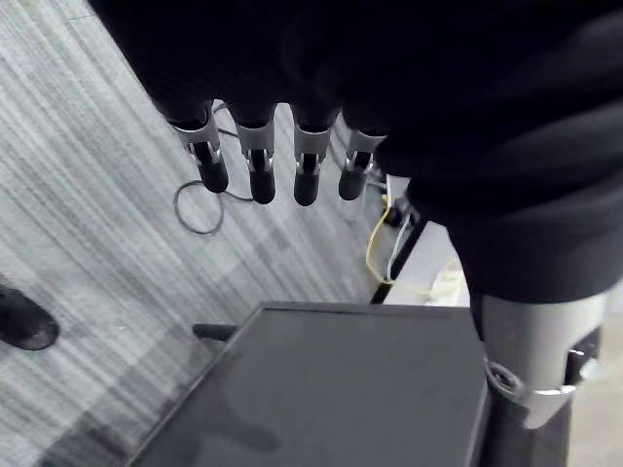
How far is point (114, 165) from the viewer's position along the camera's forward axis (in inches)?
21.66

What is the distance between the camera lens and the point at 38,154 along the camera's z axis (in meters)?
0.484

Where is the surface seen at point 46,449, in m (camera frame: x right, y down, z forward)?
(-0.438, 0.329, 0.461)

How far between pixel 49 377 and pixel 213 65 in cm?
63.8

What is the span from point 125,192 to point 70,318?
0.239 meters

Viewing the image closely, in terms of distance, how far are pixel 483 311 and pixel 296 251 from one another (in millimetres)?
770

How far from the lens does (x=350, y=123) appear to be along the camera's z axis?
0.204ft

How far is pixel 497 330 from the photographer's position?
64mm

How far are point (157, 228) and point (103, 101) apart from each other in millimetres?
246

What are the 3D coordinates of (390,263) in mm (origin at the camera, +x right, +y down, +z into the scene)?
(267, 76, 1111)

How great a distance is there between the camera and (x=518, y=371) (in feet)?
0.216

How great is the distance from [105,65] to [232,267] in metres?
0.457

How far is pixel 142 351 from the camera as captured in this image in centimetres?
56.3

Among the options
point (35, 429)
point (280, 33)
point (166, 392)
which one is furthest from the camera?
point (166, 392)

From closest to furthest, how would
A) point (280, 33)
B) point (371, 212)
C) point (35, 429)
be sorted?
point (280, 33), point (35, 429), point (371, 212)

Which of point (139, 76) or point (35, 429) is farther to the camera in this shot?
point (35, 429)

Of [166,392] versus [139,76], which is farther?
[166,392]

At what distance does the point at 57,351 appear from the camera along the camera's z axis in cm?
48.2

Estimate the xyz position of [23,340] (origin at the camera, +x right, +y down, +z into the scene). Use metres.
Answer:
(-0.453, 0.148, 0.446)

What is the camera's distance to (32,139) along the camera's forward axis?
48.0cm

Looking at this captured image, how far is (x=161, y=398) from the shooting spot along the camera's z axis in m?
0.580

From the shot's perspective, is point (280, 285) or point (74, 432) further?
point (280, 285)

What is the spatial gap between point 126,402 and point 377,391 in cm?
53.4
